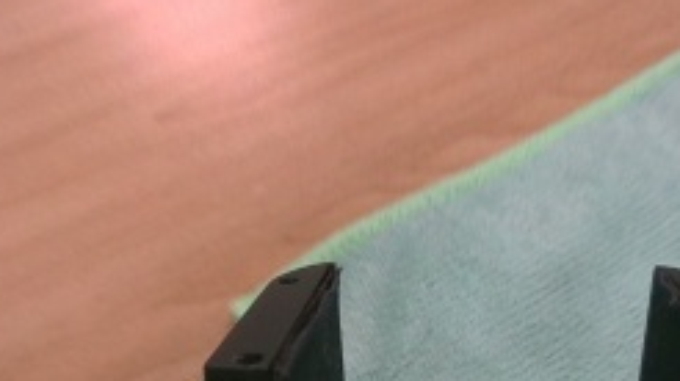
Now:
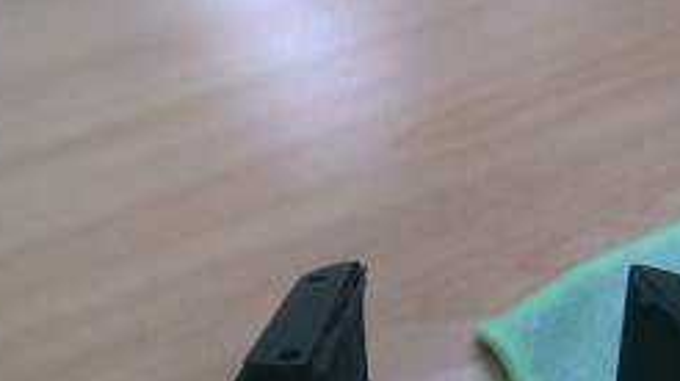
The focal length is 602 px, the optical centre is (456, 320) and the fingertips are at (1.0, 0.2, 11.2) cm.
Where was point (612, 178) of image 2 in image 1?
[385, 137]
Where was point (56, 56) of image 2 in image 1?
out of view
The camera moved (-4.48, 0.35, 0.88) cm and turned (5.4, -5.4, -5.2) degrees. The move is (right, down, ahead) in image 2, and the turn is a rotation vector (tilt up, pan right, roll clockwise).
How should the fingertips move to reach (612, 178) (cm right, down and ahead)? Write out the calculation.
In image 1: (385, 137)
Lens distortion: small
With the camera's turn undone = (385, 137) rotated by (-5.4, 5.4, 5.2) degrees = (457, 195)
Shift in x = 457 − 612 = -155 px
Pixels from centre = 457 − 456 = 1 px
Depth = (focal length × move right − pixels from centre × move ahead) / shift = (602 × (-4.48) − 1 × 0.88) / (-155) = (-2696.96 − 0.88) / (-155) = -2697.84 / (-155) = 17.4 cm
Right of the camera = (x − centre x) × depth / focal length = (612 − 456) × 17.4 / 602 = 4.5 cm
Down from the camera = (y − centre y) × depth / focal length = (178 − 320) × 17.4 / 602 = -4.1 cm
From the fingertips = (right, down, depth) − fingertips = (4.5, -4.1, 17.4) − (1.0, 0.2, 11.2) = (3.5, -4.3, 6.2) cm
If I closed now, would that point be between the fingertips? no
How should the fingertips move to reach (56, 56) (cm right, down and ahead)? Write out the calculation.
In image 1: out of view, so can't triangulate
Depth ≈ 18.8 cm
Right of the camera ≈ -12.6 cm
Down from the camera ≈ -8.4 cm
From the fingertips = (right, down, depth) − fingertips = (-12.6, -8.4, 18.8) − (1.0, 0.2, 11.2) = (-13.6, -8.6, 7.6) cm
If I closed now, would that point be between the fingertips? no
